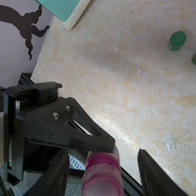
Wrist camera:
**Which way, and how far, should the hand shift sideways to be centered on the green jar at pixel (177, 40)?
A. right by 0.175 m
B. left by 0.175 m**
A. right by 0.175 m

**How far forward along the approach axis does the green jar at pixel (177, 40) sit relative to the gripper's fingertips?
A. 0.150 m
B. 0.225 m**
B. 0.225 m

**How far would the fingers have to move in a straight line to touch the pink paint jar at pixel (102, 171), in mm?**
11 mm

